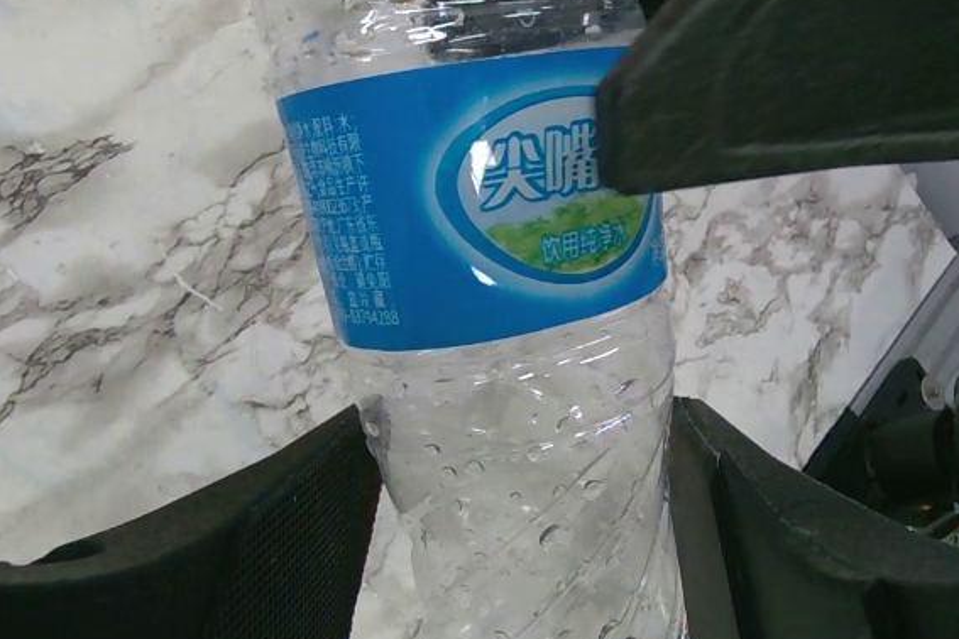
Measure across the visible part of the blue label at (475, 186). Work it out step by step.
True size ≈ 3.8 cm
Edges: (450, 65), (507, 335)
Apparent size = √((507 - 450)² + (335 - 65)²) = 276 px
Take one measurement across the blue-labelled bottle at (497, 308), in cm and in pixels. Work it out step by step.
True size ≈ 5.3 cm
Edges: (336, 324), (664, 292)
Apparent size = √((664 - 336)² + (324 - 292)²) = 330 px
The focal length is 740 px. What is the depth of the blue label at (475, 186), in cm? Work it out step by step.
Depth = focal length × true size / apparent size = 740 × 3.8 / 276 = 10.2 cm
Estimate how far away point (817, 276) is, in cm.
57.2
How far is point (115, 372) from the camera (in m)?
0.31
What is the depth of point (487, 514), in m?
0.12
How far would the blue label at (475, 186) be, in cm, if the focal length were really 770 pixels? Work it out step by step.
Depth = focal length × true size / apparent size = 770 × 3.8 / 276 = 10.6 cm
